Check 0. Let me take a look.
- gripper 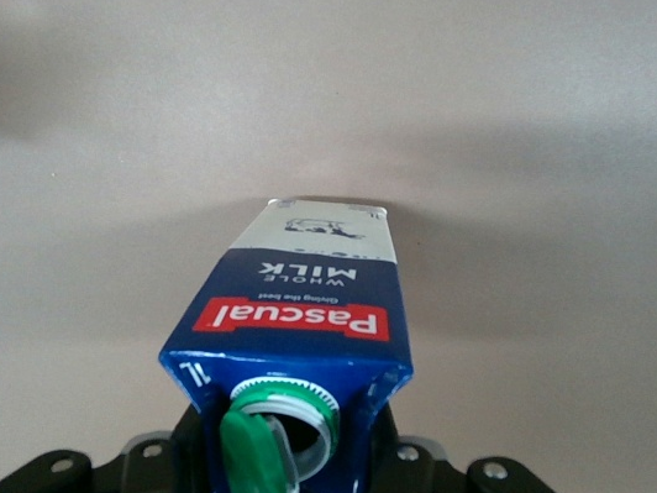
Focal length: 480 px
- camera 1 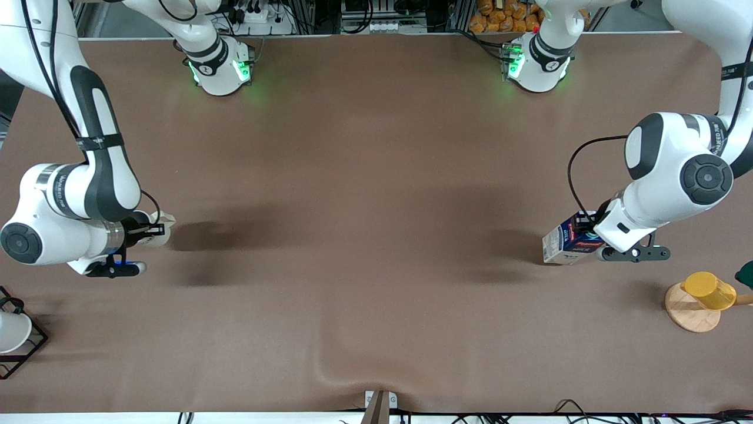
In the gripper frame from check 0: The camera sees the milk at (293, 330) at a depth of 134 millimeters.
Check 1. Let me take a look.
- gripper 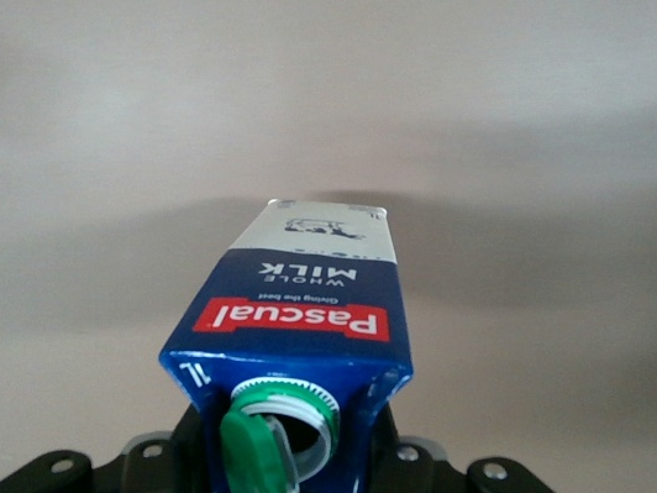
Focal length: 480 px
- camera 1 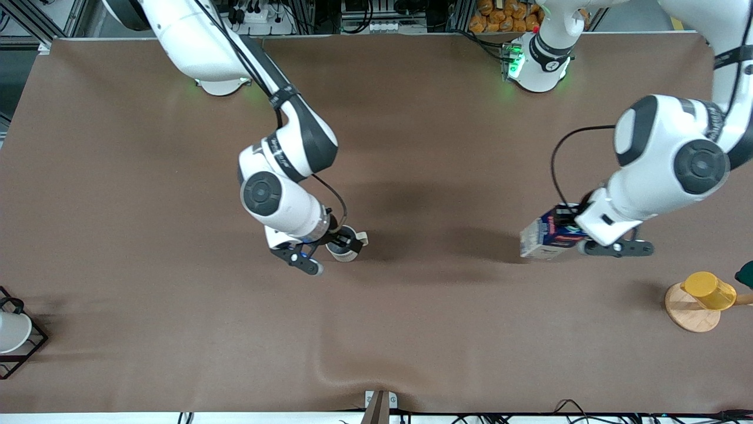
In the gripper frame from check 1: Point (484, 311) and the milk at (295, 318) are 308 millimeters apart.
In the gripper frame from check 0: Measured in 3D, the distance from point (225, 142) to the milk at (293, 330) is 226 millimeters.
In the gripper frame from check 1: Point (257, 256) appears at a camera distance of 188 millimeters.
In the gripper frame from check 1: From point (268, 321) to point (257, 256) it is 52 millimeters.
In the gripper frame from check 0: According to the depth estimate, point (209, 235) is 347 millimeters from the camera.
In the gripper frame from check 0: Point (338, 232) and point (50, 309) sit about 269 millimeters from each other.
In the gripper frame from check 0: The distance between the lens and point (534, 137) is 320 millimeters.
